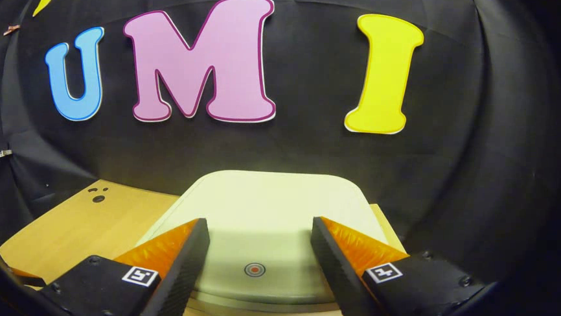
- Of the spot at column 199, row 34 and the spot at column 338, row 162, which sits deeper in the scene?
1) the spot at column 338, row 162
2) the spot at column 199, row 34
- 1
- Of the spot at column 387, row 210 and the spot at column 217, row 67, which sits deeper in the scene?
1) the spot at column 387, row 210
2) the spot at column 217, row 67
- 1
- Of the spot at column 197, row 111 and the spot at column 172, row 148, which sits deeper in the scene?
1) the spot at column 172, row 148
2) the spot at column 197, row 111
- 1
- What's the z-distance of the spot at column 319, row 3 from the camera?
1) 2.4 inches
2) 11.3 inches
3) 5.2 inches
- 2
